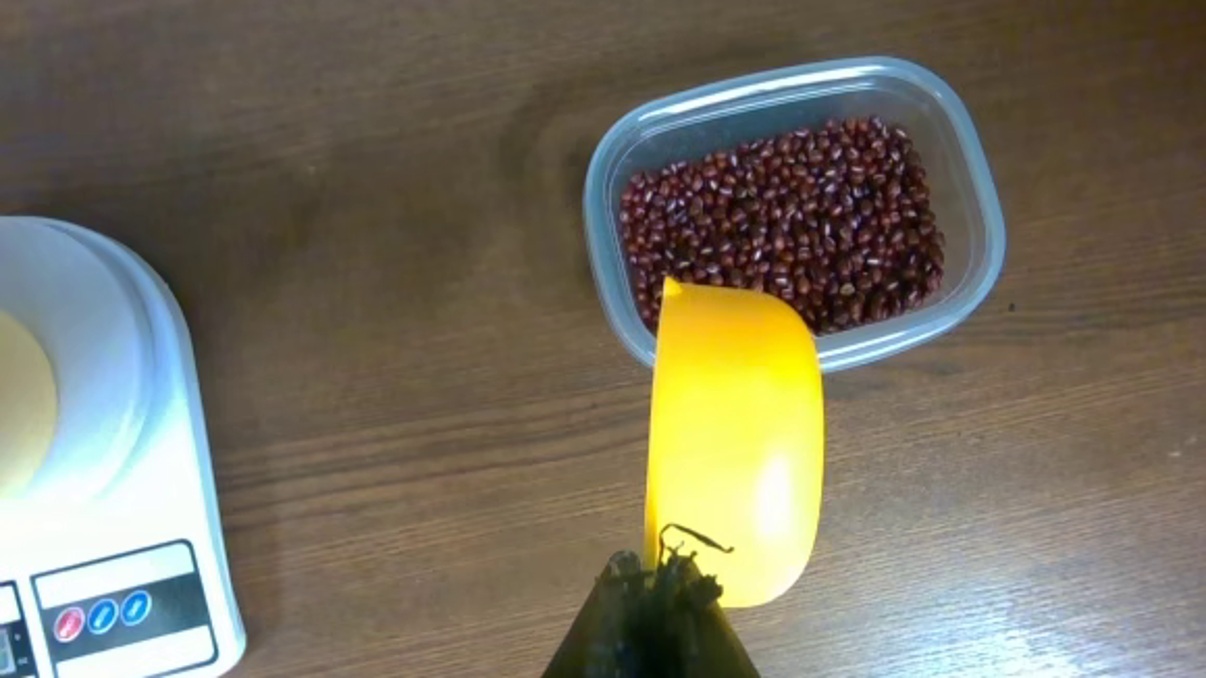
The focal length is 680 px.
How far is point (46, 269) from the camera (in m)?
0.289
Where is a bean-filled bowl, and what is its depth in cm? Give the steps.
Pixel: (793, 184)
Opposite edges: (594, 265), (990, 180)
Size in pixels = sqrt((990 - 594)**2 + (265 - 180)**2) = 405 px
Real size ~ 16.1 cm
Depth = focal length * real size / size in pixels = 680 * 16.1 / 405 = 27.0 cm
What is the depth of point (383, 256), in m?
0.334
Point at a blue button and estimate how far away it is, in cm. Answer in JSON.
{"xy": [136, 602], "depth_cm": 28.9}
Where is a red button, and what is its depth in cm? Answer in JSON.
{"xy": [71, 618], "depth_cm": 28.7}
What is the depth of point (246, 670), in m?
0.304
